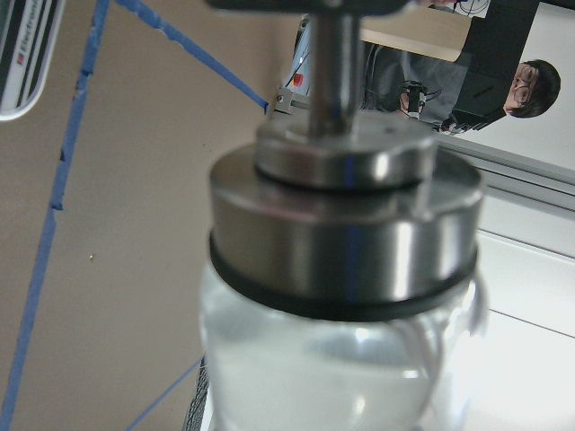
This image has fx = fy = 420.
Can you tell how much farther the camera is from the point at (266, 72) than from the point at (22, 159)? -> Around 317 millimetres, I think.
I'd like the distance from the camera to the point at (131, 110). -> The point at (131, 110) sits about 282 millimetres away.
Does the point at (174, 91) sit beyond the 200 millimetres mark from the camera? -> Yes
camera to the point at (307, 402) distance pls -> The depth is 222 millimetres.
